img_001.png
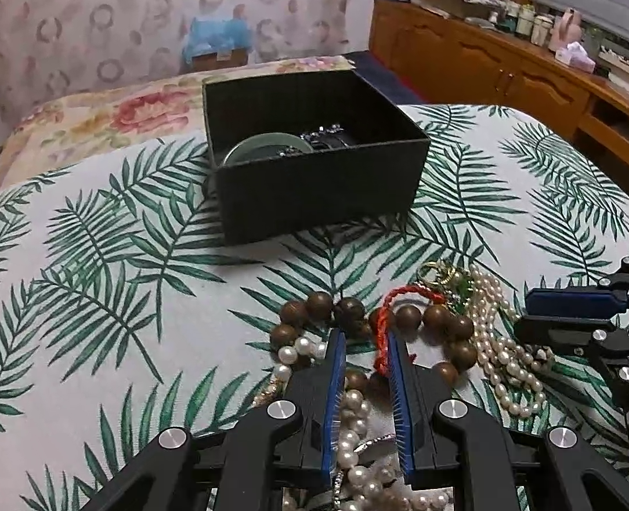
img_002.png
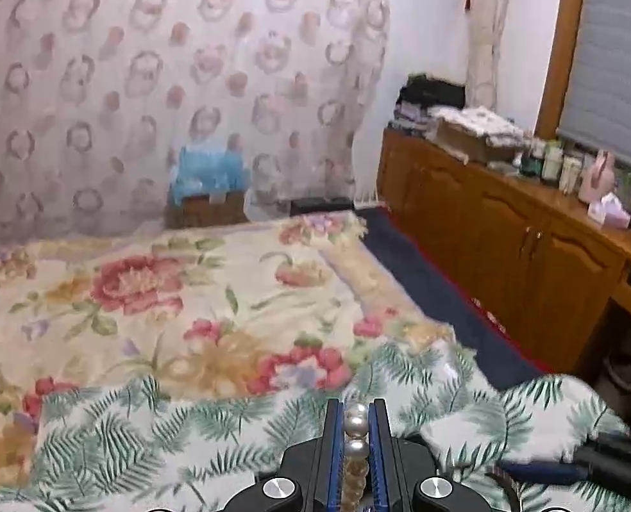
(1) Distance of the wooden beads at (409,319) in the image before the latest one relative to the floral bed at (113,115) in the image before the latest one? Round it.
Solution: 117 cm
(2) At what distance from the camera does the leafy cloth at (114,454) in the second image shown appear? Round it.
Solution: 49 cm
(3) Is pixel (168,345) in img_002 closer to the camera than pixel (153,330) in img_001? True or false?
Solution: false
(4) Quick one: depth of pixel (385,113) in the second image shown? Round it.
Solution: 214 cm
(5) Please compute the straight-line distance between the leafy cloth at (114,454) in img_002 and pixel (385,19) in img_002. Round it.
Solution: 217 cm
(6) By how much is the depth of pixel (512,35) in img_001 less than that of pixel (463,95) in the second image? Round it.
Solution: 65 cm
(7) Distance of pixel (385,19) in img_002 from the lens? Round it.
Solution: 183 cm
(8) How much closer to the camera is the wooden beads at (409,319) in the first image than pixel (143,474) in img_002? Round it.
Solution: 31 cm
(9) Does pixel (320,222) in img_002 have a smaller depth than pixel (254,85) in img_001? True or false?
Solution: false
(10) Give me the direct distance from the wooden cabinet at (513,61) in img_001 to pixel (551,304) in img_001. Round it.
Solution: 143 cm
